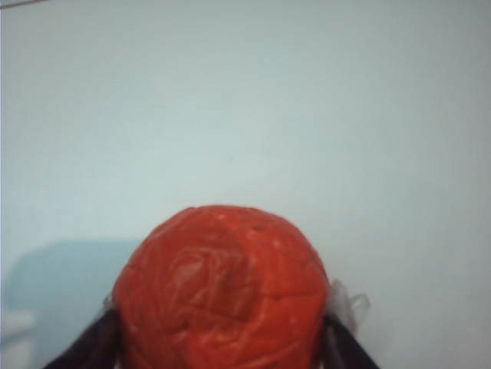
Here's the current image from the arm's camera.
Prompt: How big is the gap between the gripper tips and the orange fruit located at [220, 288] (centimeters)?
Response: The orange fruit located at [220, 288] is 2.0 centimeters away.

